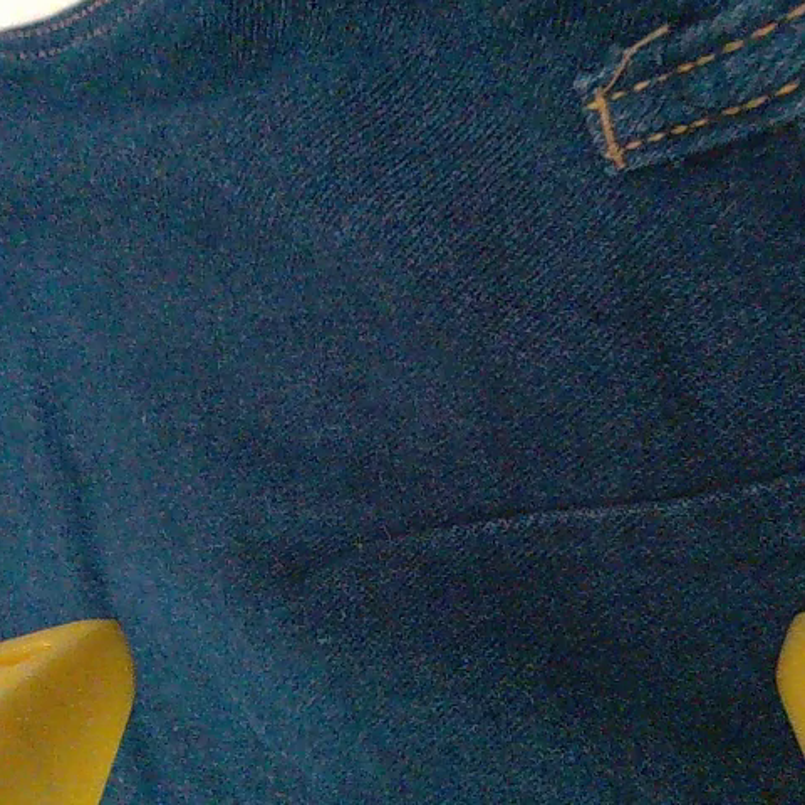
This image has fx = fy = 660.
To land the fingertips on the stitched pocket at <678, 93>, translate the gripper 3 centimeters right, 7 centimeters up and 3 centimeters forward.
Right now, the stitched denim at <455, 440> is 4 centimeters from the gripper tips.
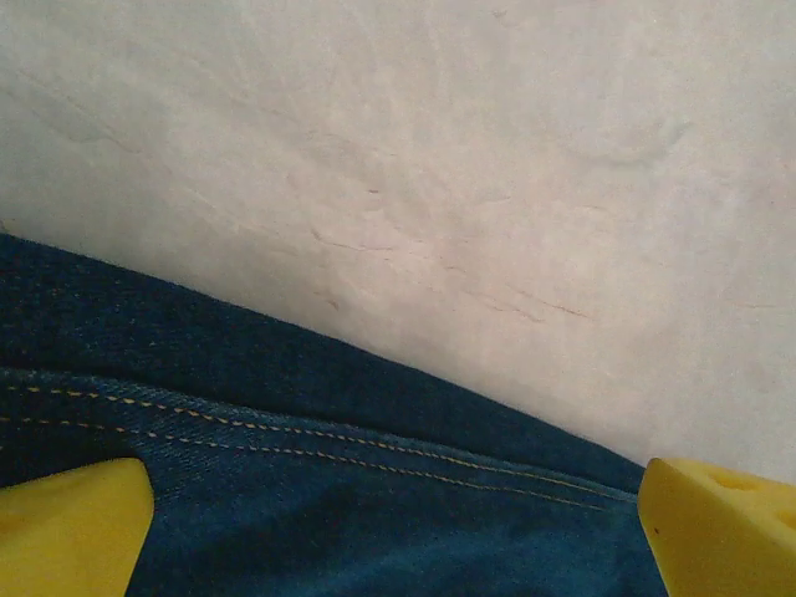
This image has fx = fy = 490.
Right now, the denim is 3 centimeters from the gripper tips.
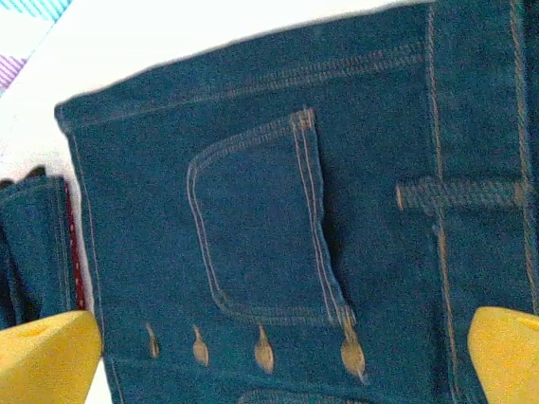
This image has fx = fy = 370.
Right now, the stitched denim at <370, 171> is 14 centimeters from the gripper tips.
